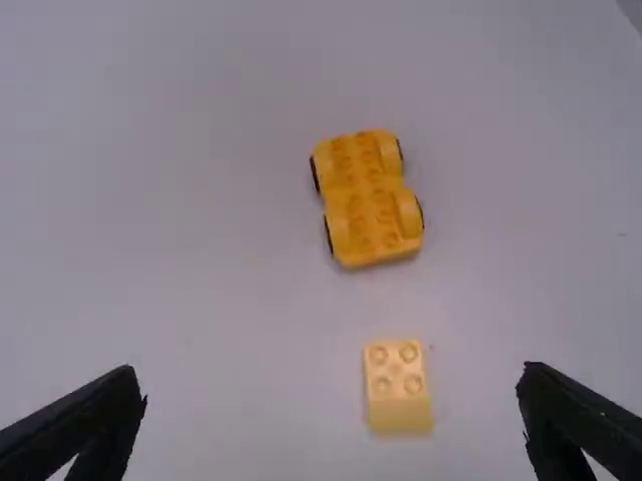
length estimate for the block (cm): 5.0
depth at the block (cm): 20.8
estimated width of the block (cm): 3.3
